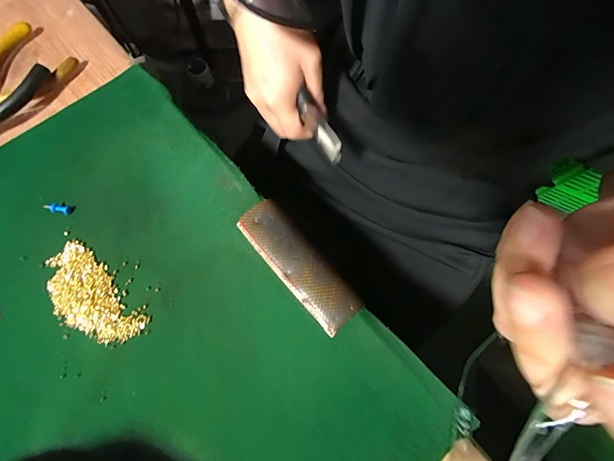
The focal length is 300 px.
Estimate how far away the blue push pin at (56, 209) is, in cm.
24.9
